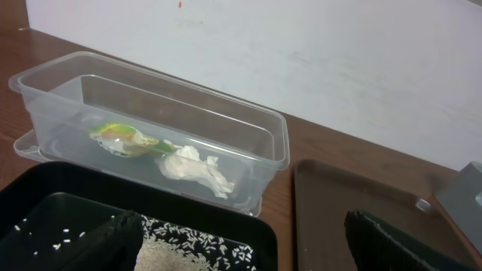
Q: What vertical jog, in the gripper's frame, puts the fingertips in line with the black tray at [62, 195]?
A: down 10.7 centimeters
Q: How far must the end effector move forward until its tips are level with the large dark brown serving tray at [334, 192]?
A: ~26.7 centimeters
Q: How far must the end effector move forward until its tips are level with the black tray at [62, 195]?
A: ~14.3 centimeters
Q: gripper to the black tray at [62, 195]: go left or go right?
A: left
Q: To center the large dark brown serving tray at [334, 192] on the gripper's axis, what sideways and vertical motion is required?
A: right 15.8 centimeters / down 20.3 centimeters
